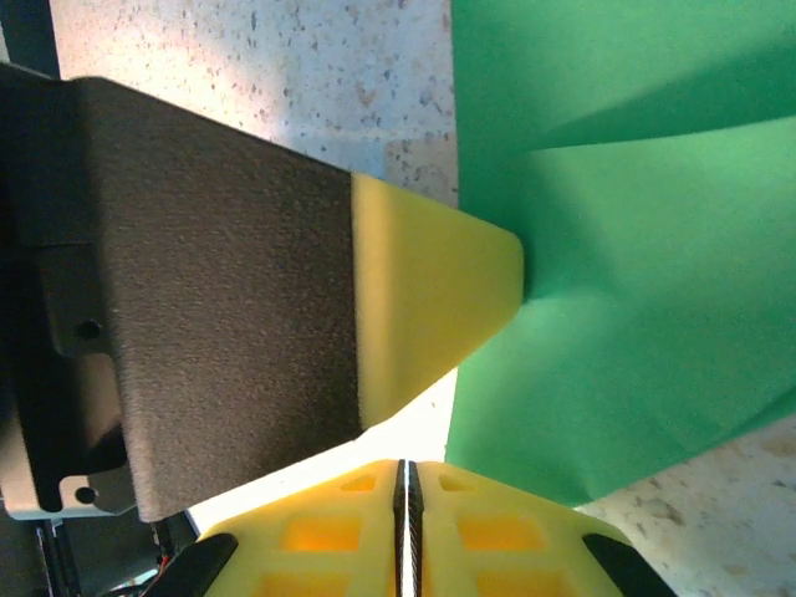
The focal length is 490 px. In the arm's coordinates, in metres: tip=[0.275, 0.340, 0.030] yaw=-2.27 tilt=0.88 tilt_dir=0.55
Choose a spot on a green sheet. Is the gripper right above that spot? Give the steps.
Green sheet: at (628, 131)
Going straight down, the gripper lands at: (484, 445)
Gap right in the picture ≈ 0.028 m
Gap up in the picture ≈ 0.064 m
Picture right, in the arm's axes = (cos(yaw), sin(yaw)) = (cos(-2.27), sin(-2.27)) = (-0.644, -0.765)
Picture up, in the arm's axes = (-sin(yaw), cos(yaw)) = (0.765, -0.644)
Move = gap right × picture right + gap up × picture up = 0.028 × (-0.644, -0.765) + 0.064 × (0.765, -0.644) = (0.031, -0.063) m
Goal = tip + move = (0.275, 0.340) + (0.031, -0.063) = (0.306, 0.277) m
Distance to move = √(0.031² + (-0.063)²) = 0.070 m
Lined up (within 0.02 m)? 0.070 ≥ 0.02, so no
